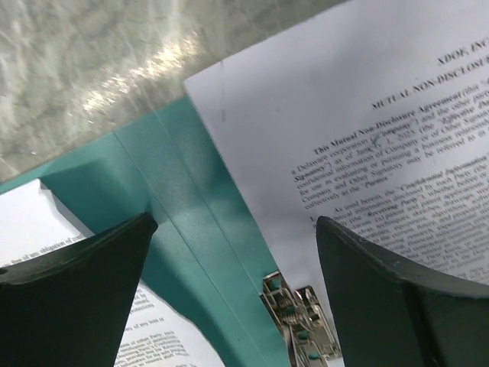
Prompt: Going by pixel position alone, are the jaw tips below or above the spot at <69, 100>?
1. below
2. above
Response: 1

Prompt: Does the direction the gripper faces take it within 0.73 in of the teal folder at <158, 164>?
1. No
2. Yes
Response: 1

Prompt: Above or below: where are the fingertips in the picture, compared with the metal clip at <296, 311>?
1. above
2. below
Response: 1

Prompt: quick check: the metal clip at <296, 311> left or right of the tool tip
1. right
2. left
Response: 1

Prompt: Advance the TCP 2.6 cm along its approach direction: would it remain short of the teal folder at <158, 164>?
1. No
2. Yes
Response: 1

